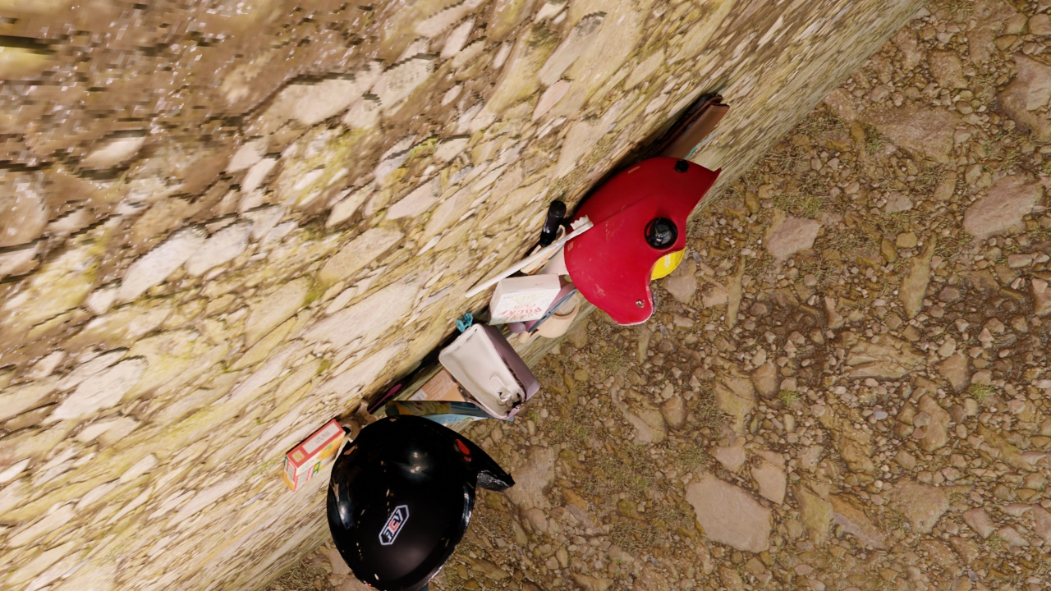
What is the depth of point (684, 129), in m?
1.024
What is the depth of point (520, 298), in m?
1.089
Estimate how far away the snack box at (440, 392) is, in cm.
138.0
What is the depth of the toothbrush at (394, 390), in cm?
111.9
